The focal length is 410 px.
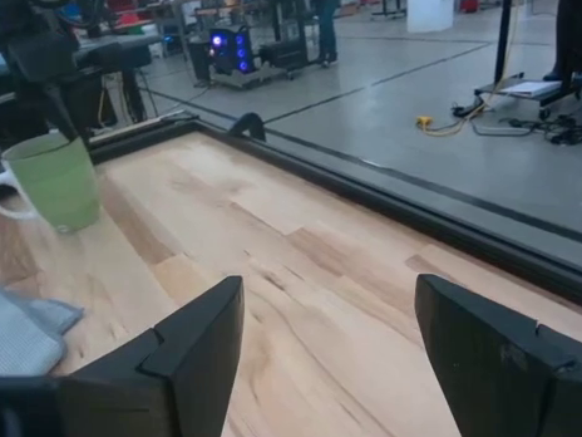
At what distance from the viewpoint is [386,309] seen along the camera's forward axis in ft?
1.056

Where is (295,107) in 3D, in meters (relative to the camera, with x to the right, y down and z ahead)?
(0.042, -1.054, 3.868)

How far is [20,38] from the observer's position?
40.7 cm

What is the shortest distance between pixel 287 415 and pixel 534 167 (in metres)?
2.460

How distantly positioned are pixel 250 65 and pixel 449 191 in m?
3.312

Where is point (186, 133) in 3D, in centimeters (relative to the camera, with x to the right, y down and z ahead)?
(-20.2, -16.4, 78.7)

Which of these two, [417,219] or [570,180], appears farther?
[570,180]

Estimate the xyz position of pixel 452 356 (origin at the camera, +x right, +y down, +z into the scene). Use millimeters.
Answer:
(34, 29, 86)

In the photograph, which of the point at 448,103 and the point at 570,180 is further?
the point at 448,103

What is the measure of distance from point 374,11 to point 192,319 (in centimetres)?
733.7

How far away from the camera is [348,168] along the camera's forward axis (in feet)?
8.452

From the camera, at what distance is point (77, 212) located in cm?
49.4

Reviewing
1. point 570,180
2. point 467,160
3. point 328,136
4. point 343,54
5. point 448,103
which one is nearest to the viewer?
point 570,180

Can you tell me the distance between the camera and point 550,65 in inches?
132.75

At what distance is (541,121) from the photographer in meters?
2.718

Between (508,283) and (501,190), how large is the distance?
200.6 centimetres

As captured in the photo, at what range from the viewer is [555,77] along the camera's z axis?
295.8cm

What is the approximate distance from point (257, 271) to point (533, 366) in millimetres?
333

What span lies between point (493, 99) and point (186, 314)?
3.660 meters

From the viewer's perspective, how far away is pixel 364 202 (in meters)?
0.463

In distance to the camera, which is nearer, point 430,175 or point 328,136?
point 430,175

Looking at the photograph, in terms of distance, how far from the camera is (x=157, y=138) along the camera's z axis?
0.763 meters

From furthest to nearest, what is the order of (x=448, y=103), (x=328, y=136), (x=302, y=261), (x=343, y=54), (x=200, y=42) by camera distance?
1. (x=343, y=54)
2. (x=200, y=42)
3. (x=448, y=103)
4. (x=328, y=136)
5. (x=302, y=261)
